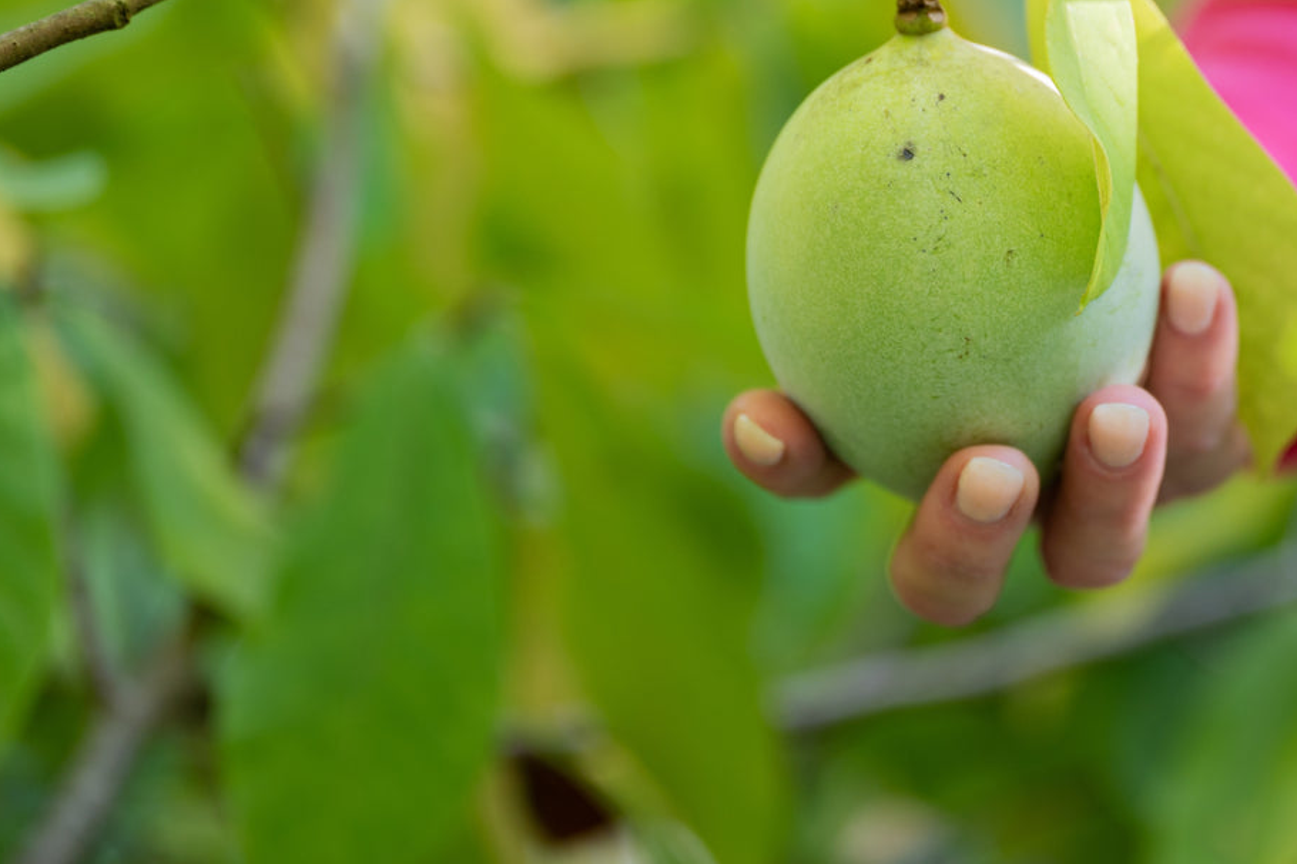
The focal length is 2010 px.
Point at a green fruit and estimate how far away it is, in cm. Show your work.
Pixel: (941, 261)
Endpoints: (894, 39), (975, 441)
Apparent size = √((975 − 894)² + (441 − 39)²) = 410 px
Physical size ≈ 7.4 cm
Distance from the camera = focal length × physical size ÷ apparent size = 2010 × 7.4 ÷ 410 = 36.3 cm
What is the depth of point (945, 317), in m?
0.356
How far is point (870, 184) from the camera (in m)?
0.357
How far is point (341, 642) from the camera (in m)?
0.511
